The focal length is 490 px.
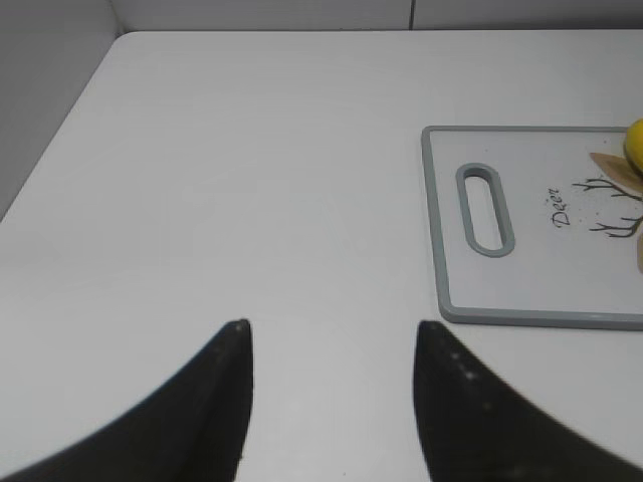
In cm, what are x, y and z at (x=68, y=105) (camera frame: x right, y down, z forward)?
(-28.9, -13.5, 56.3)

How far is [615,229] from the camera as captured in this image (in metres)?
0.42

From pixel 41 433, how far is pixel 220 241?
188mm

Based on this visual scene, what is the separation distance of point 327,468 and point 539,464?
0.28 meters

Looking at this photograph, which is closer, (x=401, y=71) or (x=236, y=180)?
(x=236, y=180)

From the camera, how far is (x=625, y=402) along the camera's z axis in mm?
335

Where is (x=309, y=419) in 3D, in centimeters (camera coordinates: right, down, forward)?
(-1.0, 13.0, 33.3)

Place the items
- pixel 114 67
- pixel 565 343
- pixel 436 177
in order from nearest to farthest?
1. pixel 565 343
2. pixel 436 177
3. pixel 114 67

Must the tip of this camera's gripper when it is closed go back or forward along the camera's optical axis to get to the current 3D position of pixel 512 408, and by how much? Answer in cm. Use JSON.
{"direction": "back", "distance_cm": 3.8}

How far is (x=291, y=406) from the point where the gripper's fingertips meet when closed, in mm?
238

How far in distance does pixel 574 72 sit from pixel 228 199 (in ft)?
1.39

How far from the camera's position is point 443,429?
0.332 feet

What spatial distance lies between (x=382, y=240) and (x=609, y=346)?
0.19m

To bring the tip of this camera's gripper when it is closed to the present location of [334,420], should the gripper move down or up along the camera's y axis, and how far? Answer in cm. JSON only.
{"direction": "down", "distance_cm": 9.8}

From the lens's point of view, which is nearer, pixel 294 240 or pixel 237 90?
pixel 294 240

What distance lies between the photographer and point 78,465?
0.06m

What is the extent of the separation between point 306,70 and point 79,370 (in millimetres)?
410

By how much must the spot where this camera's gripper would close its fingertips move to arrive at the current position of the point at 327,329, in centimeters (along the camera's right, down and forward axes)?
(0.0, 4.7, 25.5)

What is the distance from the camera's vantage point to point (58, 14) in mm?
538

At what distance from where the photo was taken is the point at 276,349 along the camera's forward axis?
0.37 m

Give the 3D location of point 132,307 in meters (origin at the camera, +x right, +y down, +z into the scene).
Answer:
(-0.152, 0.065, 0.394)

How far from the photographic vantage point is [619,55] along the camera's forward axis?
59.6 cm

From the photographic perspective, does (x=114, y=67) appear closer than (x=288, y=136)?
No

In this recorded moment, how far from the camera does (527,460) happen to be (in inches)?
2.79

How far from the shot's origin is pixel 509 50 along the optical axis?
2.011 ft

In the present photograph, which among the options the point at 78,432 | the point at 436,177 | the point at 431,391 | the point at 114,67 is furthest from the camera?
the point at 114,67

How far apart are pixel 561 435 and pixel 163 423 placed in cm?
6.1
